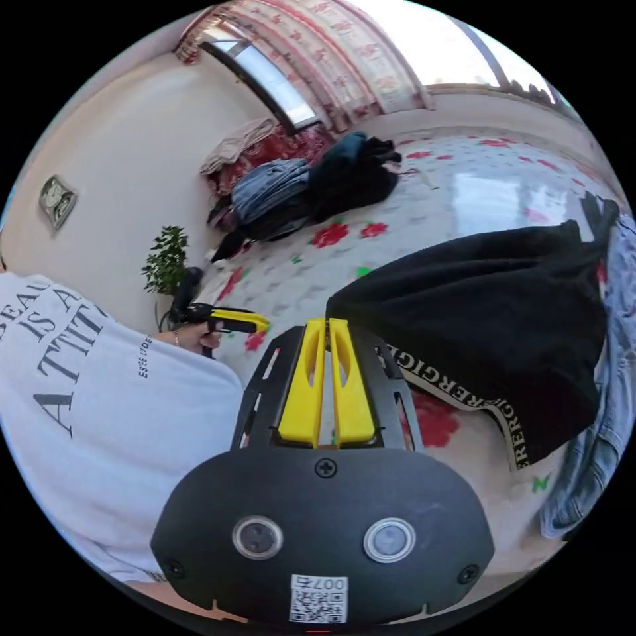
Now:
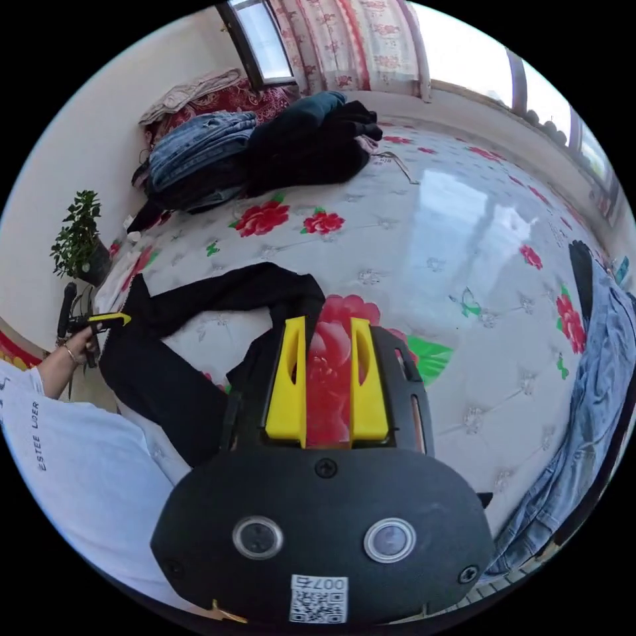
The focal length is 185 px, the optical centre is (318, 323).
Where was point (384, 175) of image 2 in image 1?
[412, 188]
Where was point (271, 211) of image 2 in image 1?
[335, 230]
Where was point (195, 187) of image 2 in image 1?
[273, 220]
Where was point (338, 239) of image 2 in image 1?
[386, 238]
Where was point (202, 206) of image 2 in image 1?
[280, 234]
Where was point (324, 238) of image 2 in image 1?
[376, 239]
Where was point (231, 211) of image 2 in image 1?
[305, 234]
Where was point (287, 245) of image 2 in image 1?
[351, 247]
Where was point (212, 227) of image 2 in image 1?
[292, 247]
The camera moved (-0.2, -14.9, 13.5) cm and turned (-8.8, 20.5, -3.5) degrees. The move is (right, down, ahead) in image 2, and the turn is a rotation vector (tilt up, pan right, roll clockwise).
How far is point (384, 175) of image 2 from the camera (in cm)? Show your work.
Match in image 1: (412, 188)
Lens distortion: too large to triangulate
Estimated depth ~ 44.9 cm
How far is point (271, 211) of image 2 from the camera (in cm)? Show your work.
Match in image 1: (335, 230)
Lens distortion: too large to triangulate
Estimated depth ~ 44.5 cm
